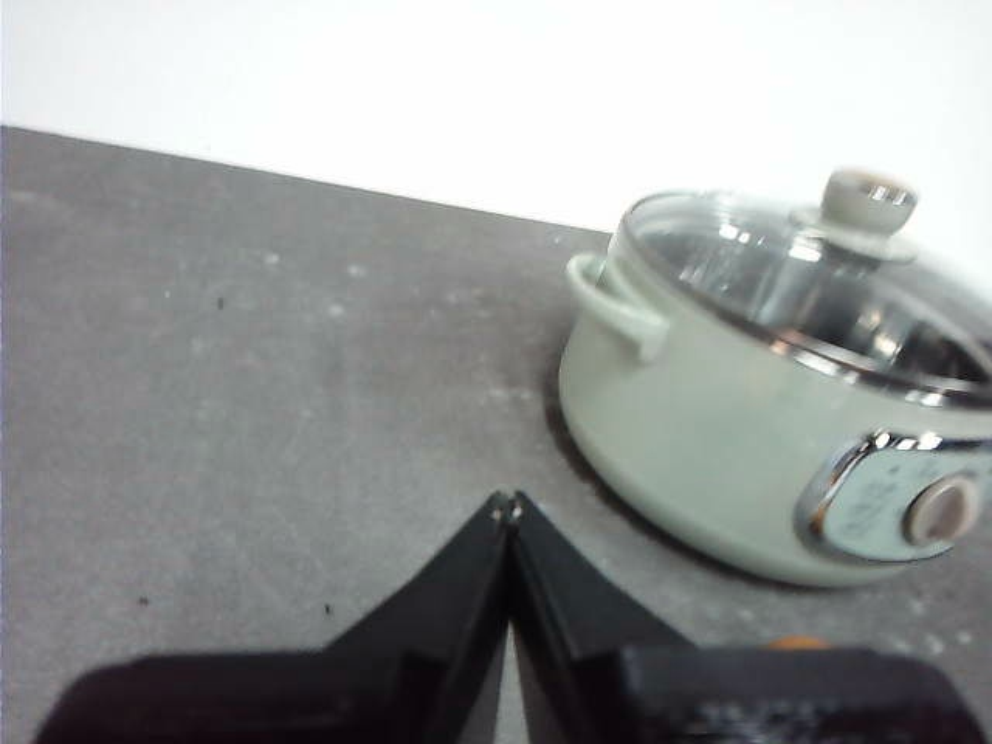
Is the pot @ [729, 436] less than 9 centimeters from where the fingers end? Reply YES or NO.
NO
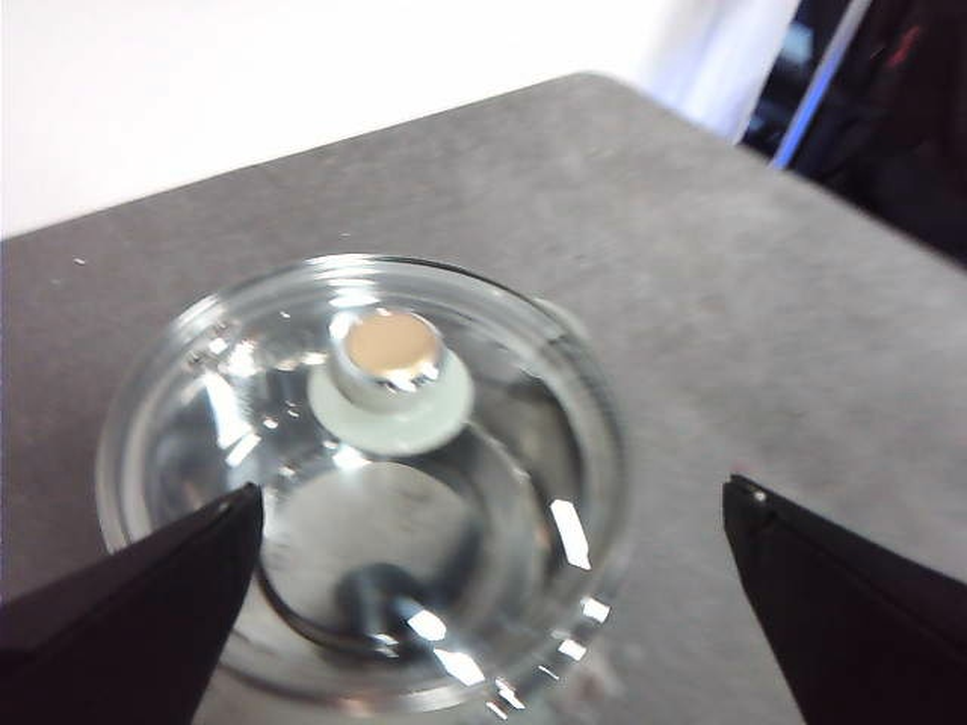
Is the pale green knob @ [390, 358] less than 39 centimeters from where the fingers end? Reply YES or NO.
YES
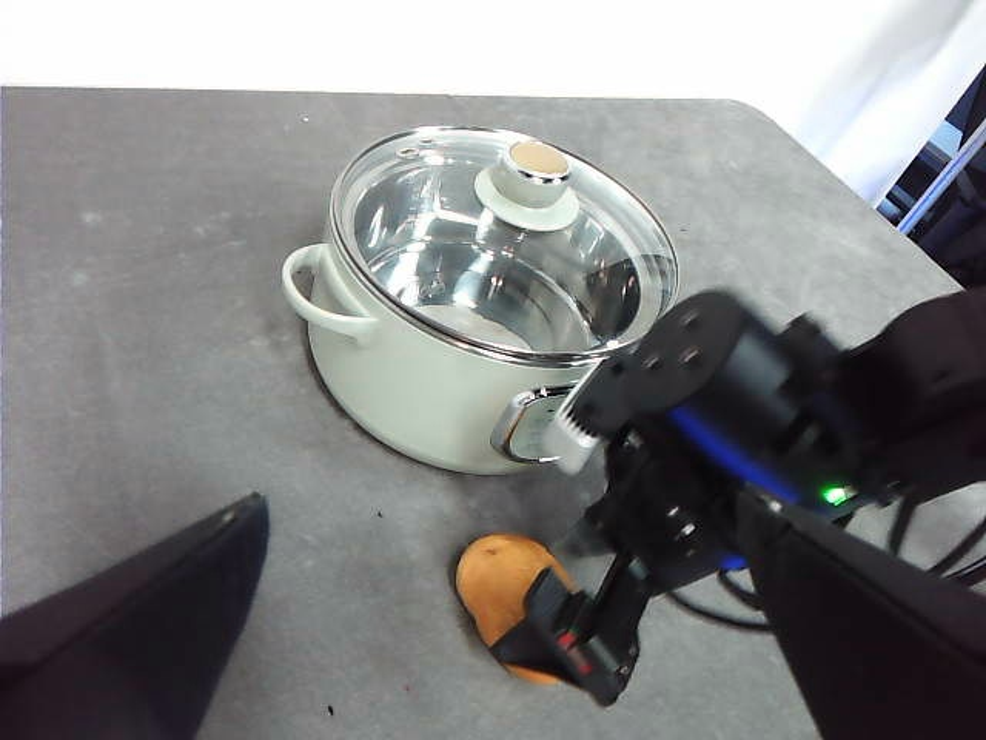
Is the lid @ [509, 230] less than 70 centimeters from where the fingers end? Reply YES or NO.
YES
